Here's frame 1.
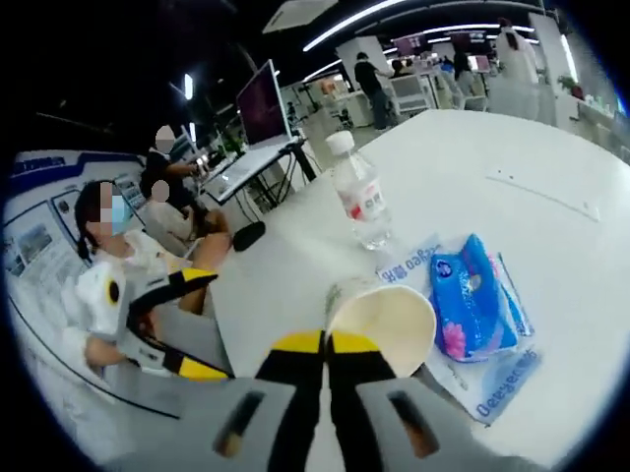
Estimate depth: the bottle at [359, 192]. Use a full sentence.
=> From the viewpoint of this photo, the bottle at [359, 192] is 24.7 cm away.
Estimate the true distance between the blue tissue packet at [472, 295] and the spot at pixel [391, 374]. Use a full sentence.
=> The direct distance between the blue tissue packet at [472, 295] and the spot at pixel [391, 374] works out to 16.2 cm.
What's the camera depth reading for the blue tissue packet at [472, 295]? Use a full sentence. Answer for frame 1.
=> As far as I can tell, the blue tissue packet at [472, 295] is 16.5 cm from the camera.
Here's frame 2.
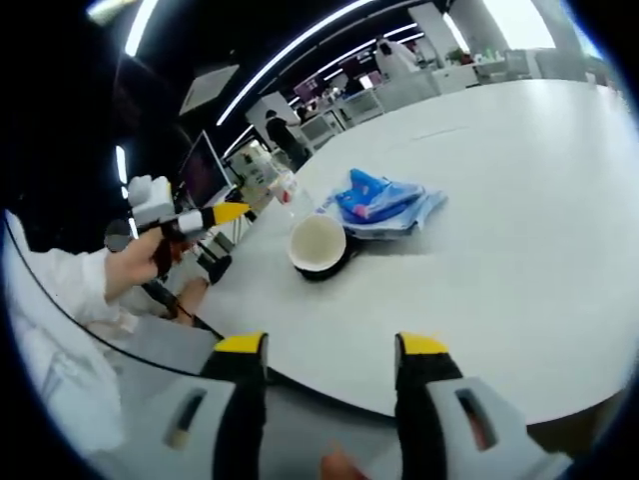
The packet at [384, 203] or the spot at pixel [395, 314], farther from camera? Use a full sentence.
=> Measured from the camera, the farther of the packet at [384, 203] and the spot at pixel [395, 314] is the packet at [384, 203].
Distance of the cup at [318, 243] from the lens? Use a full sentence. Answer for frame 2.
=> The estimated depth of the cup at [318, 243] from the camera is 27.8 cm.
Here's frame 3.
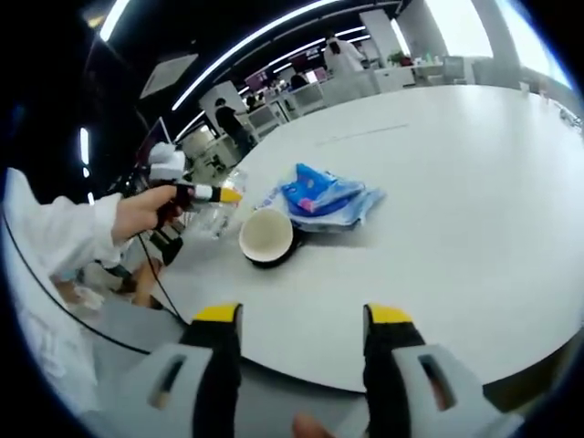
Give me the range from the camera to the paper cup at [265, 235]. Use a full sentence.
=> Looking through the camera, the paper cup at [265, 235] is about 27.1 cm away.
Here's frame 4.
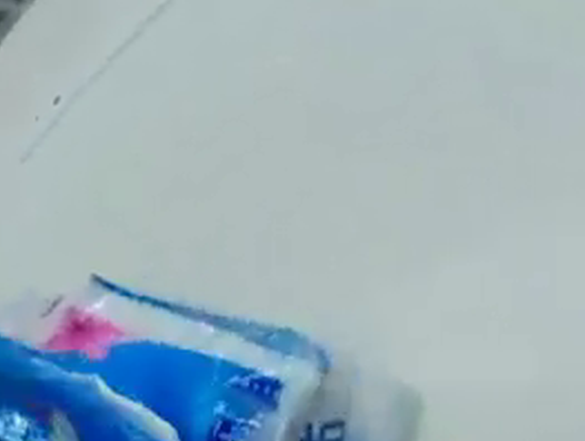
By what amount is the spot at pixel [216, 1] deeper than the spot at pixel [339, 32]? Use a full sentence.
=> The camera's distance to the spot at pixel [216, 1] is greater than its distance to the spot at pixel [339, 32] by 7.6 cm.
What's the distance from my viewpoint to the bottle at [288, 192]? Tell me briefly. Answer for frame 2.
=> The camera depth at the bottle at [288, 192] is 41.1 cm.
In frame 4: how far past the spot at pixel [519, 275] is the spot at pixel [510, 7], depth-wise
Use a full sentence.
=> Along the optical axis, the spot at pixel [510, 7] is offset behind the spot at pixel [519, 275] by 3.5 cm.
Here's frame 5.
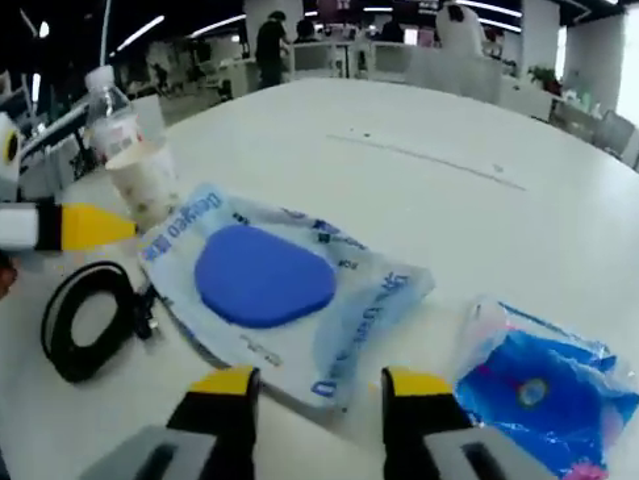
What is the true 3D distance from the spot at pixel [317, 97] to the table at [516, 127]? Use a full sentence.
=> The actual distance between the spot at pixel [317, 97] and the table at [516, 127] is close to 50.8 cm.
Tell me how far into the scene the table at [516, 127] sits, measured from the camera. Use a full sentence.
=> From the viewpoint of this photo, the table at [516, 127] is 50.1 cm away.
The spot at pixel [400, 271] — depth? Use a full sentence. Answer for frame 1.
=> From where the picture was taken, the spot at pixel [400, 271] is about 22.3 cm away.
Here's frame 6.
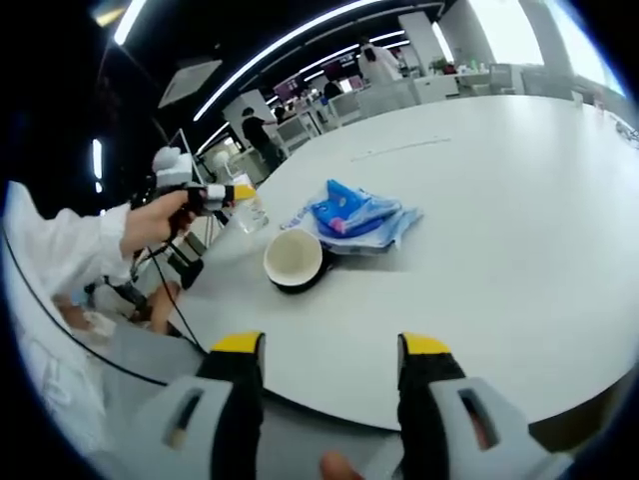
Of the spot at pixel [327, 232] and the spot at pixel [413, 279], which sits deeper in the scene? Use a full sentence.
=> Out of the spot at pixel [327, 232] and the spot at pixel [413, 279], the one further from the camera is the spot at pixel [327, 232].
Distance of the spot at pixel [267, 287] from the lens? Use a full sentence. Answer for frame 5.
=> Measured from the camera, the spot at pixel [267, 287] is 16.9 cm away.
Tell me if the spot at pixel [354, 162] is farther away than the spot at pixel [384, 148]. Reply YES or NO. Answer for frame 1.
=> NO
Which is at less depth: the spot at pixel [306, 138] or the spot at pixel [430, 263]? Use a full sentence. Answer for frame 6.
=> Comparing the spot at pixel [306, 138] and the spot at pixel [430, 263], the smaller distance from the camera belongs to the spot at pixel [430, 263].
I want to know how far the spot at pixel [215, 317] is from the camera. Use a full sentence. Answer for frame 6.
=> Relative to the camera, the spot at pixel [215, 317] sits at a depth of 33.2 cm.
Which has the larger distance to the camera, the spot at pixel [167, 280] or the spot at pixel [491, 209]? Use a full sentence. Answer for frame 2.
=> Between the spot at pixel [167, 280] and the spot at pixel [491, 209], the more distant from the lens is the spot at pixel [167, 280].
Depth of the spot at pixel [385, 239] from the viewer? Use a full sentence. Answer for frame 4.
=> The range from the camera to the spot at pixel [385, 239] is 13.8 cm.
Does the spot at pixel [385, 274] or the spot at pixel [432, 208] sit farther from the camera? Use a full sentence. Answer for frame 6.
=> Of the spot at pixel [385, 274] and the spot at pixel [432, 208], the more remote from the camera is the spot at pixel [432, 208].
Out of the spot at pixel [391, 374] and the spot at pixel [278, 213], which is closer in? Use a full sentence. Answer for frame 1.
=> Of the spot at pixel [391, 374] and the spot at pixel [278, 213], nearest the camera position is the spot at pixel [391, 374].
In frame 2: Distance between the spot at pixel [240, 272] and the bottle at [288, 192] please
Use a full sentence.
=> The vector from the spot at pixel [240, 272] to the bottle at [288, 192] has a length of 23.6 cm.
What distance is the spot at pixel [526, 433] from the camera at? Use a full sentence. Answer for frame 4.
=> In camera coordinates, the spot at pixel [526, 433] has a depth of 9.3 cm.
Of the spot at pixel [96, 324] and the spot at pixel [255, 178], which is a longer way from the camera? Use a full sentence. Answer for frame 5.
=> Of the spot at pixel [96, 324] and the spot at pixel [255, 178], the one with the larger depth is the spot at pixel [255, 178].
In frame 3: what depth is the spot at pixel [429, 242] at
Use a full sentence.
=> The spot at pixel [429, 242] has a depth from the camera of 19.2 cm.
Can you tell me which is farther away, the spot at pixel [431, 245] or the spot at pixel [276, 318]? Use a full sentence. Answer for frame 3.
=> Seen from the camera, of the spot at pixel [431, 245] and the spot at pixel [276, 318] the further one is the spot at pixel [276, 318].
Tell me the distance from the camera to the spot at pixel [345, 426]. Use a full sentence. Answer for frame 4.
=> Looking through the camera, the spot at pixel [345, 426] is about 11.7 cm away.
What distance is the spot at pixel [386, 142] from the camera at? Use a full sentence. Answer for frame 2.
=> The distance from the camera to the spot at pixel [386, 142] is 57.9 cm.
